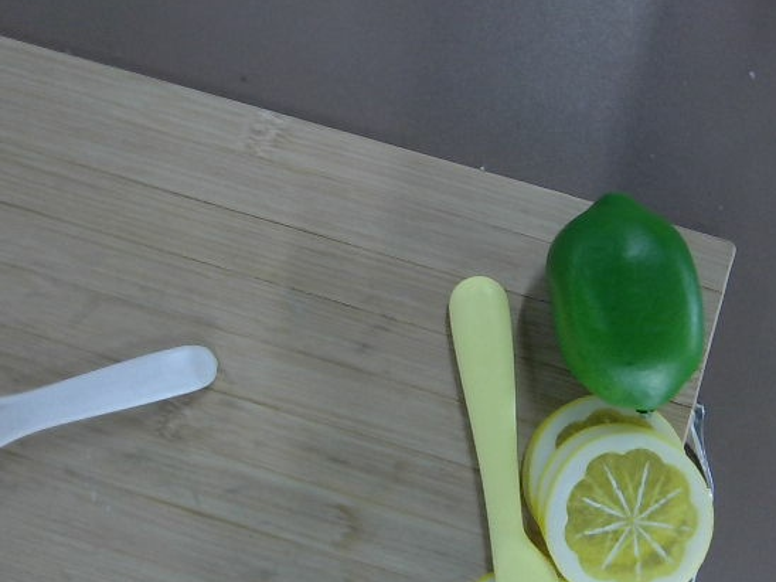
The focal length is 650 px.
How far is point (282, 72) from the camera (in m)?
0.276
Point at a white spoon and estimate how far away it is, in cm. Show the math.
Position in the image: (101, 394)
Edge pixels: (98, 369), (111, 413)
Span in pixels = √((111 − 98)² + (413 − 369)²) = 46 px
Real span ≈ 1.6 cm
Distance = focal length × real span / span in pixels = 650 × 1.6 / 46 = 22.6 cm
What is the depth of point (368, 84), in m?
0.275
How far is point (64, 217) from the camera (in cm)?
25.7
